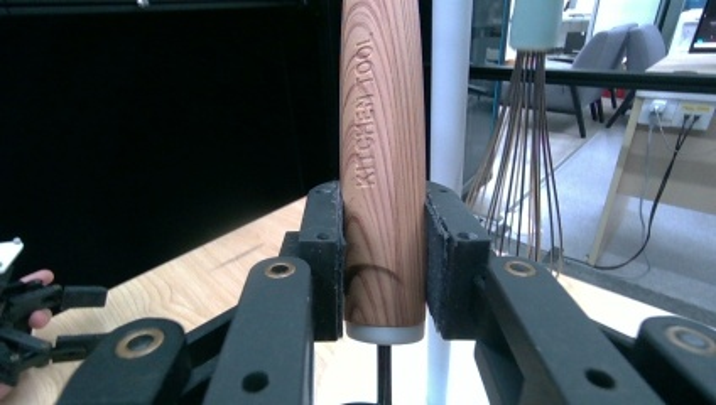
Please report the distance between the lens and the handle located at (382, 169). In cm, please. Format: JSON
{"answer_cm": 9.1}
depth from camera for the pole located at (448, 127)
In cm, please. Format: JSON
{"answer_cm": 20.0}
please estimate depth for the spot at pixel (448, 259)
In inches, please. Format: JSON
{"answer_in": 3.0}
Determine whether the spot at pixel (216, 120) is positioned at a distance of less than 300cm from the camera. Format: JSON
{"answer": true}
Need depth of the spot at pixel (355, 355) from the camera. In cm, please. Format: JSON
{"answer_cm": 36.2}
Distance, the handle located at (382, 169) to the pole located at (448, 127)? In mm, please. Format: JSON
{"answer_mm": 122}
